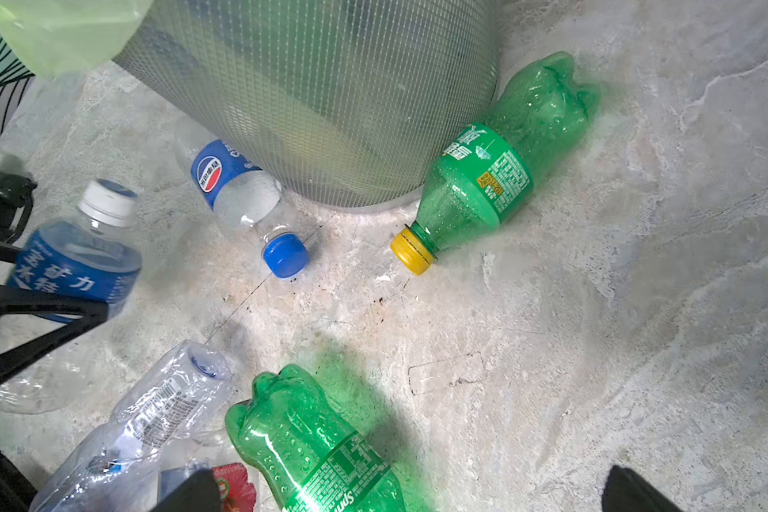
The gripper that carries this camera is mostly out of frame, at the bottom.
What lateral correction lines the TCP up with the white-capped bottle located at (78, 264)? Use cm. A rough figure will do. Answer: Approximately 21 cm left.
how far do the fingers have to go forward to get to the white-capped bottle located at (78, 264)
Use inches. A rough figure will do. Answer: Looks like 7 in.
